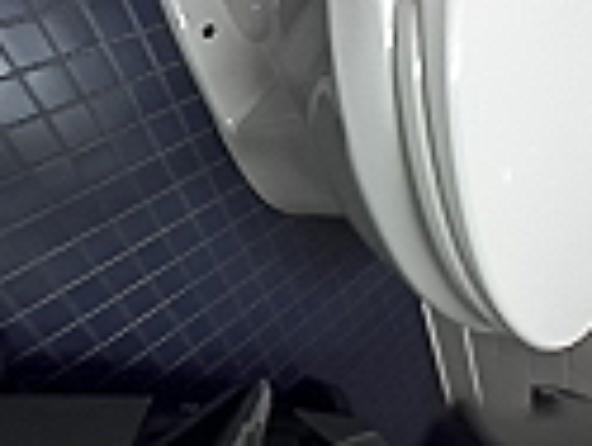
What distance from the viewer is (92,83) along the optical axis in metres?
0.545

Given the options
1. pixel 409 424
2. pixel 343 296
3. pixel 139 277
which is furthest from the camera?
pixel 409 424

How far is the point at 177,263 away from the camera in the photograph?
25.53 inches

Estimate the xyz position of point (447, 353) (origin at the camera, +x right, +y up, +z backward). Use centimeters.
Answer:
(38.3, -33.0, -104.6)

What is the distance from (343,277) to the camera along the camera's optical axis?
854mm

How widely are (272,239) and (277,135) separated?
0.236 meters

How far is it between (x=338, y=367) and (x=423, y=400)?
0.370 metres

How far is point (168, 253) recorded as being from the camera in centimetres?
63.7

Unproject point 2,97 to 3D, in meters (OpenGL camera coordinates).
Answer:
(-0.330, 0.141, -0.496)

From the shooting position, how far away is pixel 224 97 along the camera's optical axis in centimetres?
60.2

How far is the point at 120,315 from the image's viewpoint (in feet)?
2.004

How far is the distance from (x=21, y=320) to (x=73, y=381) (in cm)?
11.3

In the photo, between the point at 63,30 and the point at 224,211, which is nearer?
the point at 63,30

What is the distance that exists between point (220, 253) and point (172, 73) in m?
0.274

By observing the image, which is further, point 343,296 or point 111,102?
point 343,296

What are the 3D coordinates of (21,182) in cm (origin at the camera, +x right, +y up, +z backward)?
(-32.6, 4.8, -52.0)

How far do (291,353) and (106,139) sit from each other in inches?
19.41

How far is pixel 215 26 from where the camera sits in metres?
0.581

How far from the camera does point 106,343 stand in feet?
1.987

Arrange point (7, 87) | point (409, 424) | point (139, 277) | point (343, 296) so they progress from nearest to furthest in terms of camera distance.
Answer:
1. point (7, 87)
2. point (139, 277)
3. point (343, 296)
4. point (409, 424)

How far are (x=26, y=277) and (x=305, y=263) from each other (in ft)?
1.420

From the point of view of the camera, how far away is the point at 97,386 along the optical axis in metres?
0.606

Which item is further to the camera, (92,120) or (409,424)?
(409,424)
